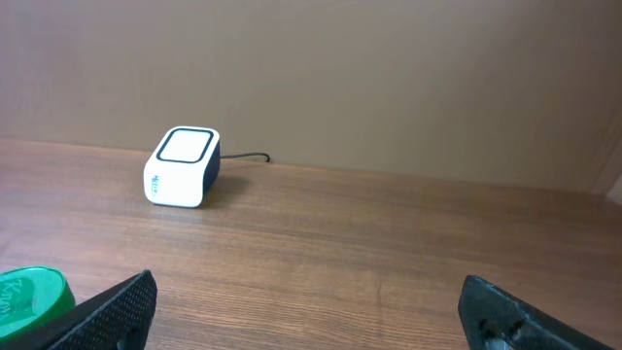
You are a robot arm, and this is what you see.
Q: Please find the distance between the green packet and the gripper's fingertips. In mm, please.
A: 216 mm
